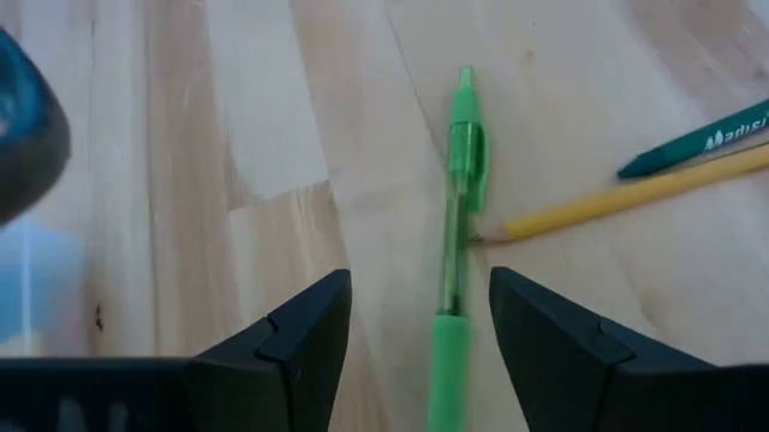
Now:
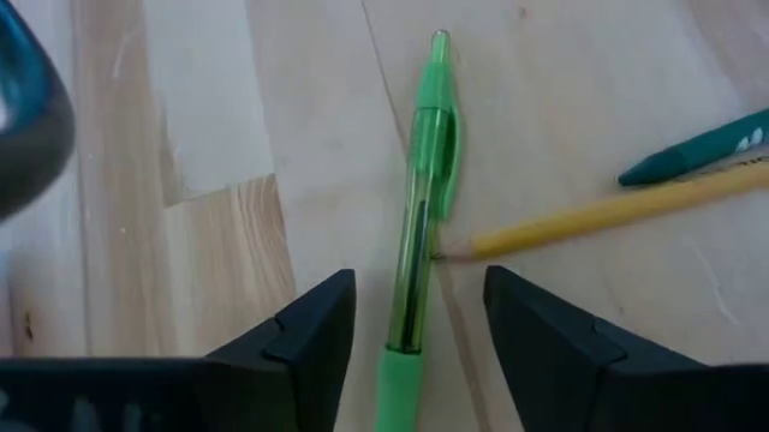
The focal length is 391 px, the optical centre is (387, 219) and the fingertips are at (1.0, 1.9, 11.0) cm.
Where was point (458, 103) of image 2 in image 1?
[484, 120]
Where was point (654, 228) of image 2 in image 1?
[649, 210]
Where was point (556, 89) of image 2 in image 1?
[562, 108]
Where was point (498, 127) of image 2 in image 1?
[518, 137]
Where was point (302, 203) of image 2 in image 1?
[354, 203]
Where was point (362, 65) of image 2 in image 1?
[401, 93]
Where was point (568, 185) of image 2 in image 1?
[578, 180]
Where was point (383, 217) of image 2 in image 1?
[427, 211]
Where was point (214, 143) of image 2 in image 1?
[274, 156]
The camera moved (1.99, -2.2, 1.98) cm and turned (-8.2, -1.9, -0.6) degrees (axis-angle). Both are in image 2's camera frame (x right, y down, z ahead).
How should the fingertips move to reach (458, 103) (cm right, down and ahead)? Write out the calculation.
Same point in image 1: (484, 120)
Lens distortion: small
Corrected for the turn = (484, 120) rotated by (8.2, 1.9, 0.6) degrees = (504, 58)
Disparity in x = 504 − 458 = 46 px
Pixels from centre = 504 − 387 = 117 px
Depth = (focal length × move right − pixels from centre × move ahead) ÷ disparity = (391 × 1.99 − 117 × 1.98) ÷ 46 = (778.09 − 231.66) ÷ 46 = 546.43 ÷ 46 = 11.9 cm
Right of the camera = (x − centre x) × depth ÷ focal length = (458 − 387) × 11.9 ÷ 391 = 2.2 cm
Down from the camera = (y − centre y) × depth ÷ focal length = (103 − 219) × 11.9 ÷ 391 = -3.5 cm
From the fingertips = (right, down, depth) − fingertips = (2.2, -3.5, 11.9) − (1.0, 1.9, 11.0) = (1.2, -5.4, 0.9) cm
Between the fingers? no
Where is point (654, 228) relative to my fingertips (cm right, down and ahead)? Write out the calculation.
Same point in image 1: (649, 210)
Lens distortion: small
Corrected for the turn = (649, 210) rotated by (8.2, 1.9, 0.6) degrees = (672, 155)
Disparity in y = 155 − 228 = -73 px
Pixels from centre = 155 − 219 = -64 px
Depth = (focal length × move down − pixels from centre × move ahead) ÷ disparity = (391 × (-2.2) − (-64) × 1.98) ÷ (-73) = (-860.2 − (-126.72)) ÷ (-73) = -733.48 ÷ (-73) = 10.0 cm
Right of the camera = (x − centre x) × depth ÷ focal length = (654 − 387) × 10.0 ÷ 391 = 6.8 cm
Down from the camera = (y − centre y) × depth ÷ focal length = (228 − 219) × 10.0 ÷ 391 = 0.2 cm
From the fingertips = (right, down, depth) − fingertips = (6.8, 0.2, 10.0) − (1.0, 1.9, 11.0) = (5.8, -1.7, -1.0) cm
Between the fingers? no
